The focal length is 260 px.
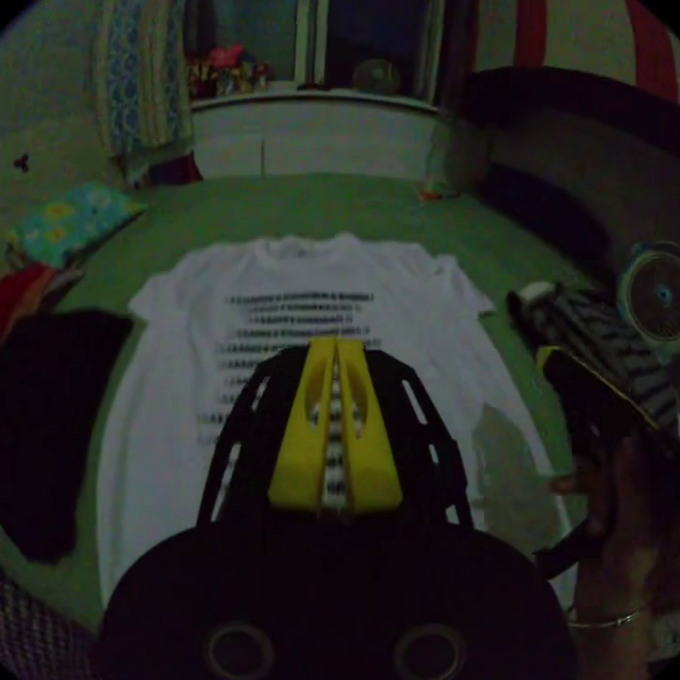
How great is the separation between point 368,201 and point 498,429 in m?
1.02

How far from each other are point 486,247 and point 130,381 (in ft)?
3.48

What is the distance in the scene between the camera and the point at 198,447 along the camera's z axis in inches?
12.27

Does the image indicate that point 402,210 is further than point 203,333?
Yes

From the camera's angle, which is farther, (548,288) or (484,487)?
(548,288)

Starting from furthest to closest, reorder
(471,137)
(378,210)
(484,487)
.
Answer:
(471,137), (378,210), (484,487)

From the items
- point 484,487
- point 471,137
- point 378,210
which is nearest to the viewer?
point 484,487

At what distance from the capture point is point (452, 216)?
1017mm

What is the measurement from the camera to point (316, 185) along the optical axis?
1.21m

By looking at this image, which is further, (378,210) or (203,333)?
(378,210)

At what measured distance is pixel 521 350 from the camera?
458 mm

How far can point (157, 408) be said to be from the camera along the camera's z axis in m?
0.34

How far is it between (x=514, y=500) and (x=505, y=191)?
1.71 metres

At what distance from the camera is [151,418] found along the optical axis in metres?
0.33

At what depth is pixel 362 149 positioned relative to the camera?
1.44m

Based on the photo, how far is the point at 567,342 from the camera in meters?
0.37

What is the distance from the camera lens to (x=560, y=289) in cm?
43.6

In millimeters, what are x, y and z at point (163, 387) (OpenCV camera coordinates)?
(-289, 73, 364)

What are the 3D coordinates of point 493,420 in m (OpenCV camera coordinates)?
(0.239, 0.122, 0.350)

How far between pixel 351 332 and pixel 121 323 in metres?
0.47

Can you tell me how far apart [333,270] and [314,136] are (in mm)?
1344

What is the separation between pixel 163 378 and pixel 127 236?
0.87 meters

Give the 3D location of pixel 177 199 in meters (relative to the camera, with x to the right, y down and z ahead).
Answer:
(-0.847, -0.748, 1.102)
